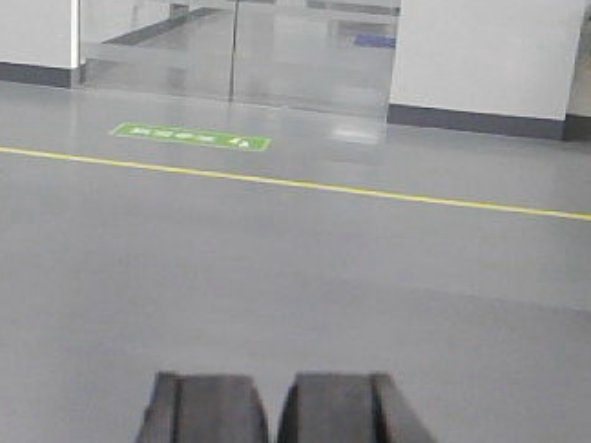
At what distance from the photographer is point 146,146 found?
4.033 meters

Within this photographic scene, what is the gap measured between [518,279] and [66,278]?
1375 mm

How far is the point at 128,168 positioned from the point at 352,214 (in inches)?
39.34

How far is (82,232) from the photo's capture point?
9.598 feet

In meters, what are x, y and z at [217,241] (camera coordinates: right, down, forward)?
(-0.252, 0.067, 2.933)

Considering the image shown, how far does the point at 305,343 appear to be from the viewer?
227.7 cm

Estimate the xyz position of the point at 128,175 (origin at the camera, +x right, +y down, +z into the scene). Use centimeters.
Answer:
(-66.7, -18.2, 357.8)

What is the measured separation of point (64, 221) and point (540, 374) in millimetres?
1622

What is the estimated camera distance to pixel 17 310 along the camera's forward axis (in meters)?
2.331

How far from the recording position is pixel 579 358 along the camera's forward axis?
2334 mm

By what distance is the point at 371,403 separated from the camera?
10.5cm

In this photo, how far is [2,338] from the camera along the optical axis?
2.173m

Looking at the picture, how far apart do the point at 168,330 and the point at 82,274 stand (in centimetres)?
43.3

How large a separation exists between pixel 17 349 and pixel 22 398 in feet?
0.760

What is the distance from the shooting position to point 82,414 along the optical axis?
1.886 meters

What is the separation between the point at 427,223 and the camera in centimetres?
328.6

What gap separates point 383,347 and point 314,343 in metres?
0.179

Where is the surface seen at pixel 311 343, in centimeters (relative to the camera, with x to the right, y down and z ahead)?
(4.0, 31.0, 228.0)
